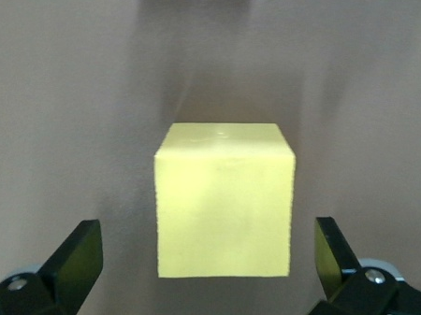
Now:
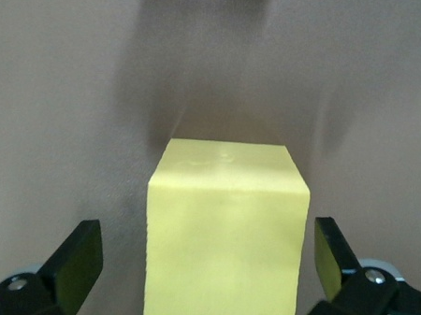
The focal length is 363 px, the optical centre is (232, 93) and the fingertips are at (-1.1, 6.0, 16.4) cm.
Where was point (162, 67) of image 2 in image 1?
[161, 60]
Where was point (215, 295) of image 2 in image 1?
[219, 252]
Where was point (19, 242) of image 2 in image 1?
[42, 227]
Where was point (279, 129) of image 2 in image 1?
[269, 109]
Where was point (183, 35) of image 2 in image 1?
[178, 30]
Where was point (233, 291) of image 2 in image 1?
[234, 247]
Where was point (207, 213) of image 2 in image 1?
[206, 179]
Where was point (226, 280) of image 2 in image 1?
[228, 237]
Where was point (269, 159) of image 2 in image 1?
[261, 134]
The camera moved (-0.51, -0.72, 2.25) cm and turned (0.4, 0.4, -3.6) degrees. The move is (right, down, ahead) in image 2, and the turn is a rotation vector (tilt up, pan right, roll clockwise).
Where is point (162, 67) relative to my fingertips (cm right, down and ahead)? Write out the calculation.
Match in image 1: (161, 60)
Lens distortion: small
With the camera's turn undone = (161, 60) rotated by (-0.4, -0.4, 3.6) degrees = (161, 58)
Disparity in y = 58 - 67 = -9 px, too small to triangulate
Depth by eye ≈ 18.8 cm
Right of the camera = (x - centre x) * depth / focal length = (162 - 232) * 18.8 / 363 = -3.6 cm
Down from the camera = (y - centre y) * depth / focal length = (67 - 93) * 18.8 / 363 = -1.3 cm
Offset = (right, down, depth) - fingertips = (-3.6, -1.3, 18.8) - (-1.1, 6.0, 16.4) = (-2.5, -7.3, 2.4) cm
Between the fingers? no
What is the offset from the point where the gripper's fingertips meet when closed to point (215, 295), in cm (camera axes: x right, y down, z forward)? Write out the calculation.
Match in image 1: (219, 252)
Lens distortion: small
With the camera's turn undone = (219, 252) rotated by (-0.4, -0.4, 3.6) degrees = (206, 254)
Disparity in y = 254 - 295 = -41 px
Pixels from centre = 254 - 93 = 161 px
Depth = (focal length * move down - pixels from centre * move ahead) / disparity = (363 * (-0.72) - 161 * 2.25) / (-41) = (-261.36 - 362.25) / (-41) = -623.61 / (-41) = 15.2 cm
Right of the camera = (x - centre x) * depth / focal length = (215 - 232) * 15.2 / 363 = -0.7 cm
Down from the camera = (y - centre y) * depth / focal length = (295 - 93) * 15.2 / 363 = 8.5 cm
Offset = (right, down, depth) - fingertips = (-0.7, 8.5, 15.2) - (-1.1, 6.0, 16.4) = (0.4, 2.5, -1.2) cm
Between the fingers? no
